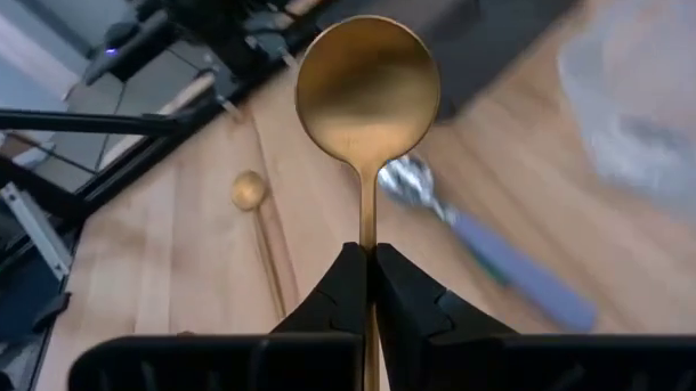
viewer distance to the gold spoon at 366,90	0.104m
viewer distance to the surface at 640,238	0.192m
viewer distance to the surface at 445,47	0.364m
viewer distance to the surface at 340,209	0.309m
viewer distance to the surface at 11,8	4.194m
viewer distance to the surface at 678,351	0.036m
camera-nearest of the surface at 652,280 and the surface at 301,46	The surface at 652,280
range the surface at 678,351 to the gold spoon at 366,90	0.085m
